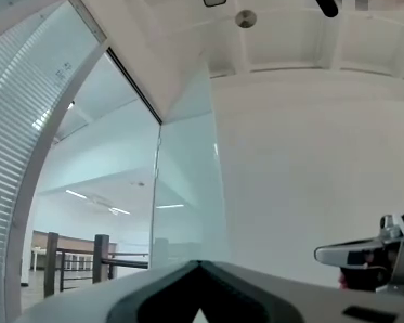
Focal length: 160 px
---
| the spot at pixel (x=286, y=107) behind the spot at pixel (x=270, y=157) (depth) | 0.27 metres |
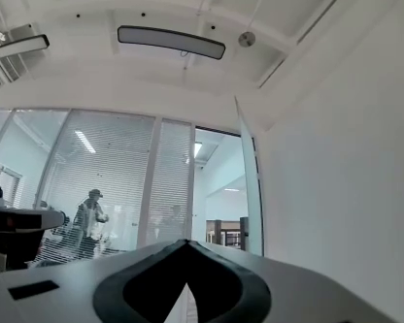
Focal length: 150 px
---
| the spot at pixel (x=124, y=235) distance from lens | 1.15 metres |
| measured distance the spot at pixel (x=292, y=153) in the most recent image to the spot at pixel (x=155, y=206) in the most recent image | 1.75 metres |
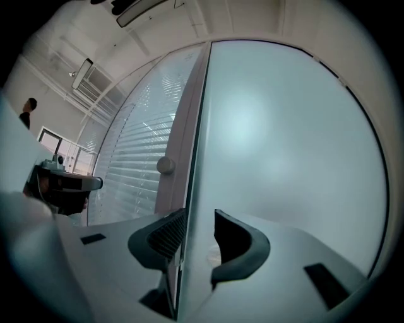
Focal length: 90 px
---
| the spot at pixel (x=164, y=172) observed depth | 0.16 metres |
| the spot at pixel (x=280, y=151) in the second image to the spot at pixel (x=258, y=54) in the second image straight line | 1.73 metres |
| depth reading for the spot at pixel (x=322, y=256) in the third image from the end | 0.18 metres |
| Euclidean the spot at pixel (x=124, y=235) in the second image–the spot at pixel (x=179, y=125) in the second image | 1.39 metres |
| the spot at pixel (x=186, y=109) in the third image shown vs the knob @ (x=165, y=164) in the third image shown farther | The spot at pixel (x=186, y=109) in the third image shown |
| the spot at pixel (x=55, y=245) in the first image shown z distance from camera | 1.96 metres |
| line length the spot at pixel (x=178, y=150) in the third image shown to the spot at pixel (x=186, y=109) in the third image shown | 0.10 metres |
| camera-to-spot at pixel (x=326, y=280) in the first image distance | 0.92 metres |
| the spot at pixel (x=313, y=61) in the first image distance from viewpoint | 2.18 metres |
